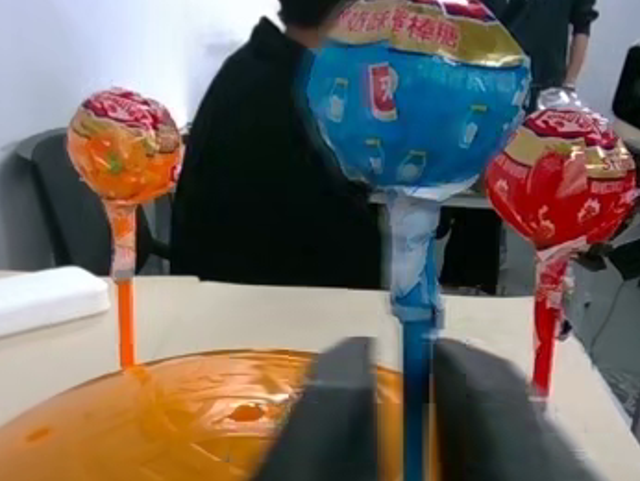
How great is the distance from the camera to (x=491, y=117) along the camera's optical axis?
109 millimetres

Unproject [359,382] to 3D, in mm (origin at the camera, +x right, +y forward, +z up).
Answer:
(5, 85, -17)

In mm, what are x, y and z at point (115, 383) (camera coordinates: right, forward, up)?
(-43, 155, -31)

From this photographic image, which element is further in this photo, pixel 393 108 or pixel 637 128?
pixel 637 128

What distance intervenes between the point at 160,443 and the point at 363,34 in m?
0.078

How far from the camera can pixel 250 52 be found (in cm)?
102.7

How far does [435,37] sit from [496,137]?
1.7 cm

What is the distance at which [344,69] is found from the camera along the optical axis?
0.362ft

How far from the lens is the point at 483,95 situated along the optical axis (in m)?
0.108

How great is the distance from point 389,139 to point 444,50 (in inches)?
0.58

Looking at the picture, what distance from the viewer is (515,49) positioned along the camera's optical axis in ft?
0.370

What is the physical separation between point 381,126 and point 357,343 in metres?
0.031

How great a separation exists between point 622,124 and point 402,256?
32.4 centimetres

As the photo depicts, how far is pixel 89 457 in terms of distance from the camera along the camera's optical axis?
12.7 cm

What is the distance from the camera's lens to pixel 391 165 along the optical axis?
4.25 inches

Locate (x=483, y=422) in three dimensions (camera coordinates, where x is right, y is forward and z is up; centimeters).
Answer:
(1.7, 7.2, -1.9)

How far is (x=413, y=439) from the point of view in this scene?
10.3cm

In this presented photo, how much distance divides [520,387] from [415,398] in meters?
0.023

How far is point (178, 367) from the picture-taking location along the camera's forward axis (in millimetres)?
165
